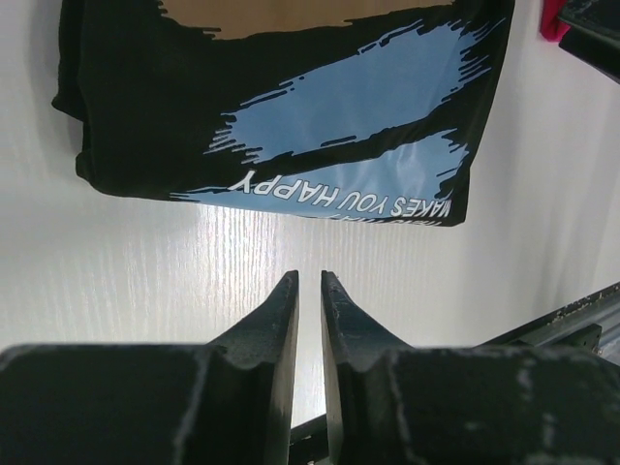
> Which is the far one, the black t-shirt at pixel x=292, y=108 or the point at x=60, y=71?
black t-shirt at pixel x=292, y=108
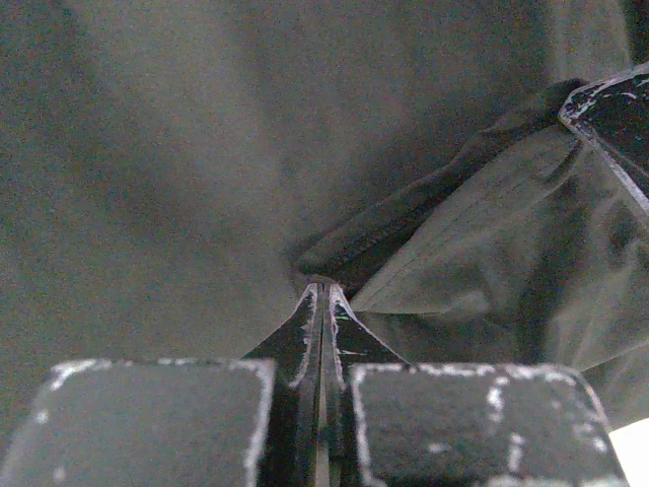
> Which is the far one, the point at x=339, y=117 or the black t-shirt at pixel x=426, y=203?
black t-shirt at pixel x=426, y=203
